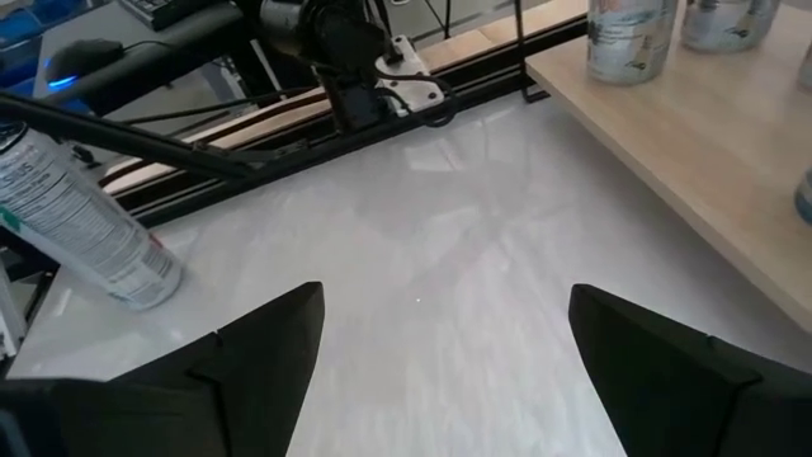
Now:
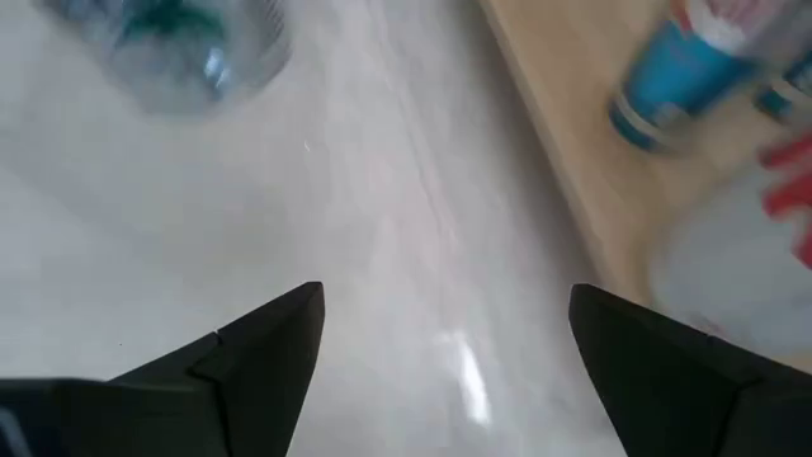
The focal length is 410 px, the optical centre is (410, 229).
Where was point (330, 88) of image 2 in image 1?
[477, 245]
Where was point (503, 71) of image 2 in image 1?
[638, 191]
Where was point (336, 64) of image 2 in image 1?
[476, 222]
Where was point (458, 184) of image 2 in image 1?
hidden
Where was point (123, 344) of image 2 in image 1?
out of view
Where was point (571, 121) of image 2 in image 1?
[754, 230]
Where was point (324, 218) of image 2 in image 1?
[510, 377]
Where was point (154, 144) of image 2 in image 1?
[336, 328]
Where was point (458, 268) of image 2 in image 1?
hidden
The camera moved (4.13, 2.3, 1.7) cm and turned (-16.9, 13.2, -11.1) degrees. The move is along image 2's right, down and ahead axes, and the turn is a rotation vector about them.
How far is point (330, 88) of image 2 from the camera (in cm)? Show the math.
Match in image 1: (477, 245)
Lens distortion: small
Corrected for the turn = (477, 245) rotated by (16.9, -13.2, 11.1) degrees = (390, 126)
Disparity in x = 390 - 330 = 60 px
Pixels from centre = 390 - 410 = -20 px
Depth = (focal length * move right - pixels from centre * move ahead) / disparity = (410 * 4.13 - (-20) * 1.7) / 60 = (1693.3 - (-34)) / 60 = 1727.3 / 60 = 28.8 cm
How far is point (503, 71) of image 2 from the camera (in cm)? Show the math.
Match in image 1: (638, 191)
Lens distortion: small
Corrected for the turn = (638, 191) rotated by (16.9, -13.2, 11.1) degrees = (550, 108)
Disparity in x = 550 - 503 = 47 px
Pixels from centre = 550 - 410 = 140 px
Depth = (focal length * move right - pixels from centre * move ahead) / disparity = (410 * 4.13 - 140 * 1.7) / 47 = (1693.3 - 238) / 47 = 1455.3 / 47 = 31.0 cm
